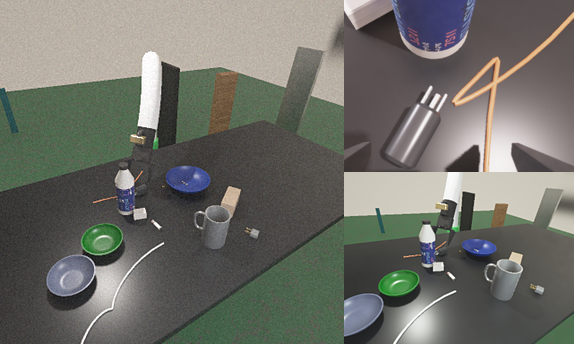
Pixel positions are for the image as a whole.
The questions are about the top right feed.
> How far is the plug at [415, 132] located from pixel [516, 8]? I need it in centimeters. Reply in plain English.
Roughly 15 cm in a straight line.
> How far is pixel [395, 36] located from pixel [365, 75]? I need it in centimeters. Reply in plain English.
Roughly 4 cm in a straight line.
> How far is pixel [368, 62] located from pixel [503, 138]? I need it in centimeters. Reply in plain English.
Roughly 13 cm in a straight line.
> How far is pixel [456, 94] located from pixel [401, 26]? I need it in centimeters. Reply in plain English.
Roughly 7 cm in a straight line.
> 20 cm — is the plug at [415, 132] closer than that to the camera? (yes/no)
yes
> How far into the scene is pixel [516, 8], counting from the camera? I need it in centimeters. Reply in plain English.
The camera is 24 cm from pixel [516, 8].
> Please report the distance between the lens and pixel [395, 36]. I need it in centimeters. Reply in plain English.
22 cm.
